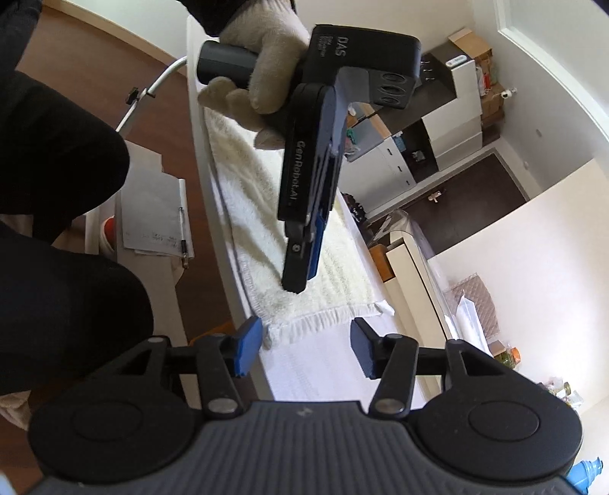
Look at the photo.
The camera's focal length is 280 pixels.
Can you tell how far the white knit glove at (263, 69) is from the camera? 155 millimeters
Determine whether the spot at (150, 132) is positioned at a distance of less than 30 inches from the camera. no
